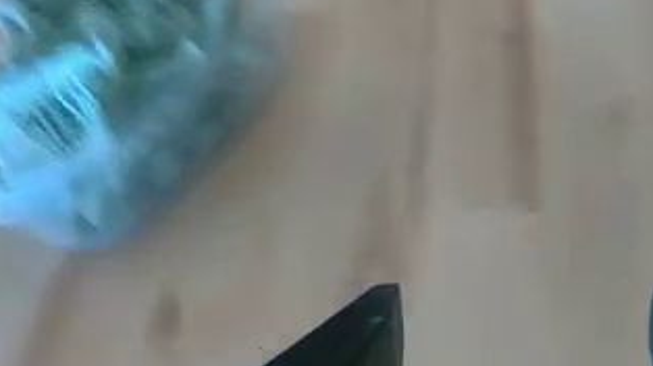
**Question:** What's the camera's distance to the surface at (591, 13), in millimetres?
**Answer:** The surface at (591, 13) sits about 285 millimetres away.

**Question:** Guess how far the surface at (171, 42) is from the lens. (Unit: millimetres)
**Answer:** Somewhere near 253 millimetres.

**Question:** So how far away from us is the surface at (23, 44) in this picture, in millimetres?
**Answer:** Roughly 256 millimetres.

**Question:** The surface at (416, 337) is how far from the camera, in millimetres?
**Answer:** It's roughly 217 millimetres from the lens.

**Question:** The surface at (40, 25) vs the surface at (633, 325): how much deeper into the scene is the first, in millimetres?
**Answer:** Roughly 58 millimetres farther from the camera.

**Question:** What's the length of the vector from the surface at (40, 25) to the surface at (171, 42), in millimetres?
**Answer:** It comes to 44 millimetres.

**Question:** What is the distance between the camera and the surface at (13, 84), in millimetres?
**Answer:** Roughly 241 millimetres from the viewpoint.

